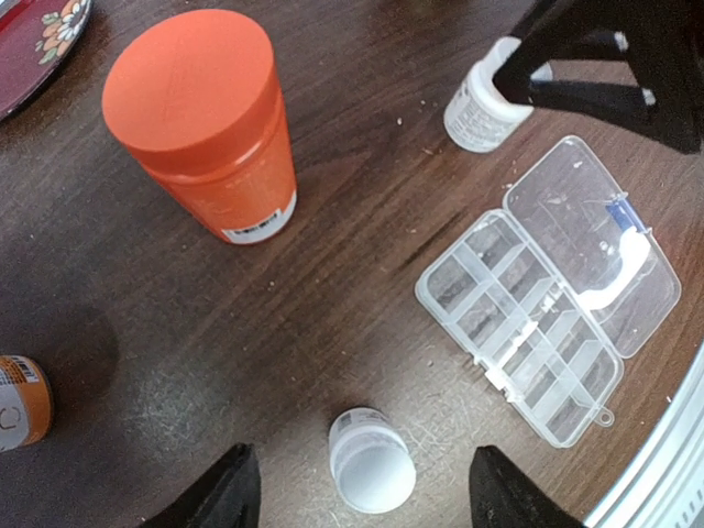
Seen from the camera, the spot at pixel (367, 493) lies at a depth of 0.116 m.
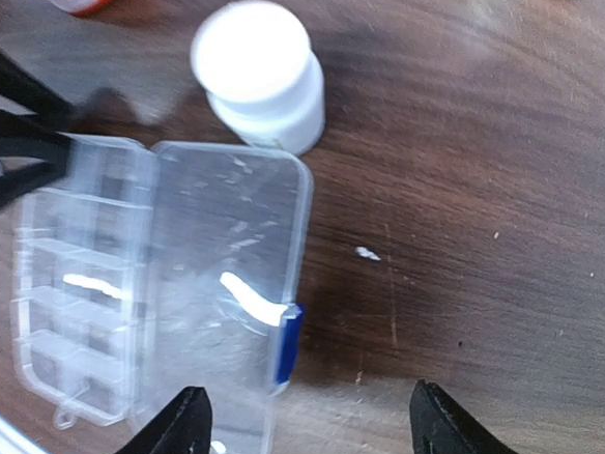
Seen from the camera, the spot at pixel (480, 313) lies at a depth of 0.130 m.
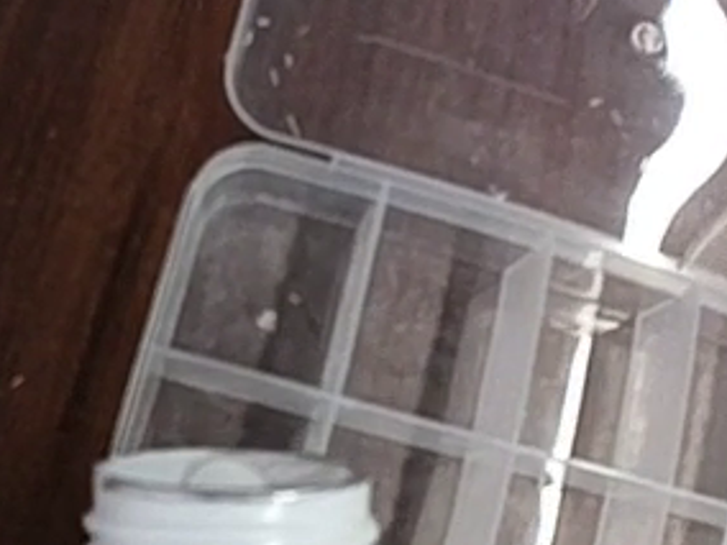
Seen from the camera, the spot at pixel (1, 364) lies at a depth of 0.122 m.
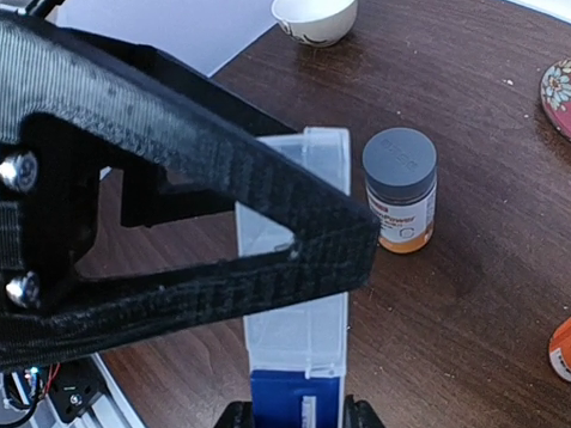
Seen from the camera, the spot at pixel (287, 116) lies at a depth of 0.472 m.
